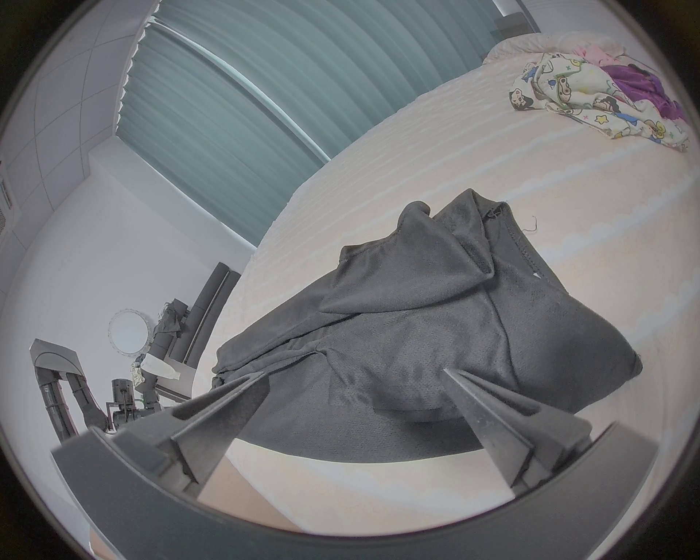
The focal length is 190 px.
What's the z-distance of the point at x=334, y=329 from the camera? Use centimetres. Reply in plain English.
The camera is separated from the point at x=334, y=329 by 20 centimetres.
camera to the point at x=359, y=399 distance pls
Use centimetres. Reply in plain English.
The point at x=359, y=399 is at a depth of 13 centimetres.
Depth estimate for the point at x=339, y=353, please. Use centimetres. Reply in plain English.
From the viewpoint of this photo, the point at x=339, y=353 is 17 centimetres away.
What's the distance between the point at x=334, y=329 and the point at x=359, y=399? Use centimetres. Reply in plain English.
A string stretched from the point at x=334, y=329 to the point at x=359, y=399 would measure 8 centimetres.
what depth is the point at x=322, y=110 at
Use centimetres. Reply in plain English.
The range from the camera to the point at x=322, y=110 is 111 centimetres.
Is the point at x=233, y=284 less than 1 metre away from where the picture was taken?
No
